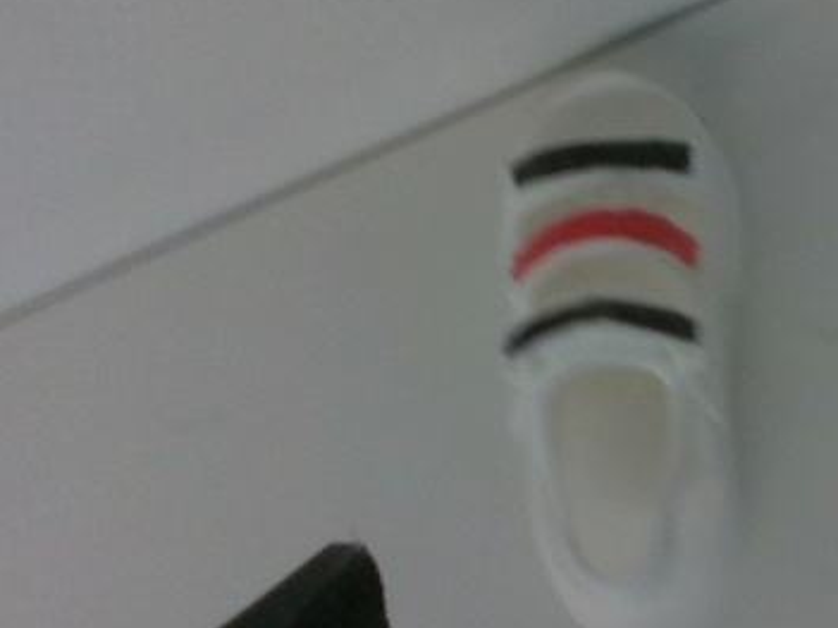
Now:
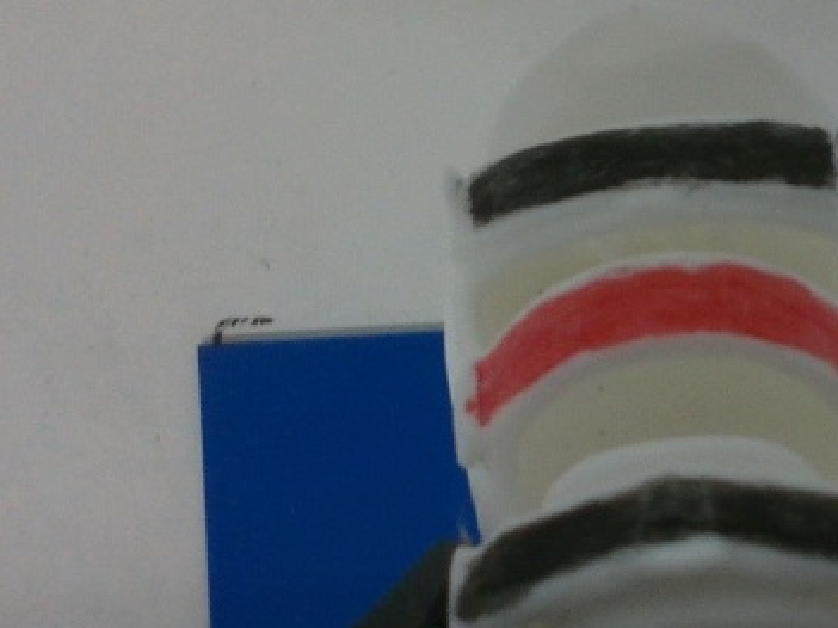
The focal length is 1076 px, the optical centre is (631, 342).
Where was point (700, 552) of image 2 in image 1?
moved
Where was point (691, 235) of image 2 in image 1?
moved
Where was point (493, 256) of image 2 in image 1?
moved
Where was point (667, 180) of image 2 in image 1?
moved
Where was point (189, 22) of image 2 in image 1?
out of view
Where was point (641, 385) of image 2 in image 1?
moved
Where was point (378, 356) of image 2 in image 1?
out of view
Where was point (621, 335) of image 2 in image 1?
moved
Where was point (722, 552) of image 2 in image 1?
moved
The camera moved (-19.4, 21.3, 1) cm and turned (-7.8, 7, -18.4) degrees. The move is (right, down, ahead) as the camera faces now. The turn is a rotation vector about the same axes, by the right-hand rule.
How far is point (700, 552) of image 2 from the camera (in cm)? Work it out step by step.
Match in image 1: it moved, so can't triangulate
Depth by eye ≈ 8.8 cm
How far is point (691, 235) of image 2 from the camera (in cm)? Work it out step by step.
Match in image 1: it moved, so can't triangulate
Depth by eye ≈ 10.3 cm
